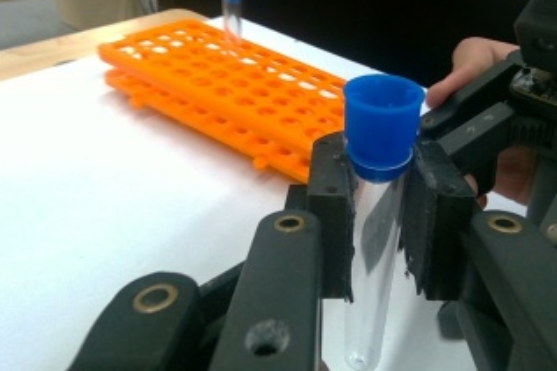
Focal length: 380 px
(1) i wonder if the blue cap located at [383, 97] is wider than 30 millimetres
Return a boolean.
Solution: false
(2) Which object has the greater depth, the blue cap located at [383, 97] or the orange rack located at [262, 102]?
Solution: orange rack
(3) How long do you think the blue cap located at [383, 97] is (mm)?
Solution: 27
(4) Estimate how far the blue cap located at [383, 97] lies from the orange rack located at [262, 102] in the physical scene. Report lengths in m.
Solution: 0.233
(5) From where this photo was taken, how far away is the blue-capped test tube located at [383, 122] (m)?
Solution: 0.087
